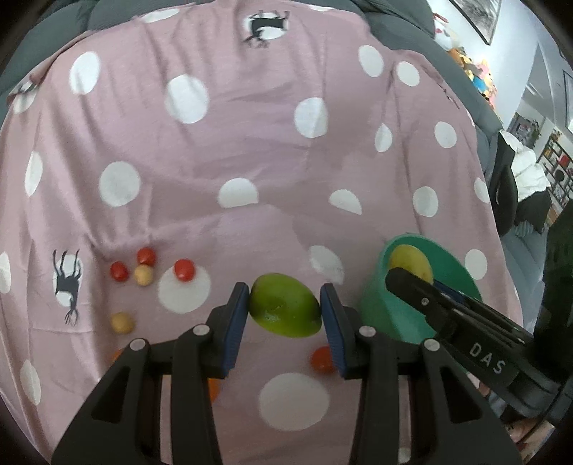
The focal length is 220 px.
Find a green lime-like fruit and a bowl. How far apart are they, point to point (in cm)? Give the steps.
Green lime-like fruit: at (284, 306), depth ≈ 10.8 cm
Bowl: at (386, 308), depth ≈ 18.3 cm
Difference across the image ≈ 10.0 cm
Depth difference = 18.3 − 10.8 = 7.5 cm
Total distance = √(difference across the image² + depth difference²) = √(10.0² + 7.5²) = 12.5 cm
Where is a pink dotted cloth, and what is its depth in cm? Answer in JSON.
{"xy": [229, 143], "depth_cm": 30.5}
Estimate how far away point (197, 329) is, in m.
0.078
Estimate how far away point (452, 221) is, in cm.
39.4
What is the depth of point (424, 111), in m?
0.385
